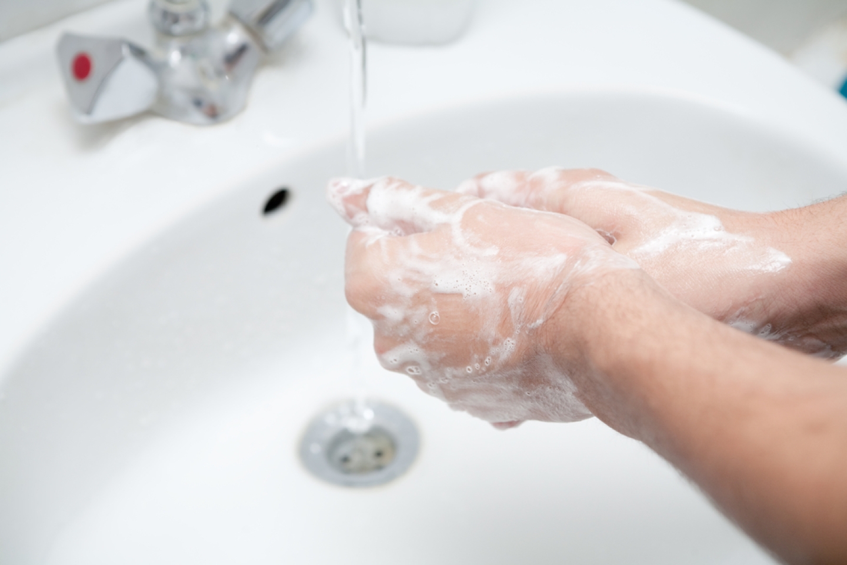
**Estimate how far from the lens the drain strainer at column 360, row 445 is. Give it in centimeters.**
The depth is 62.0 cm.

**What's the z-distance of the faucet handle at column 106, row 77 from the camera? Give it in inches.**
Maybe 20.8 in.

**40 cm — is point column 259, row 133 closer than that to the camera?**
No

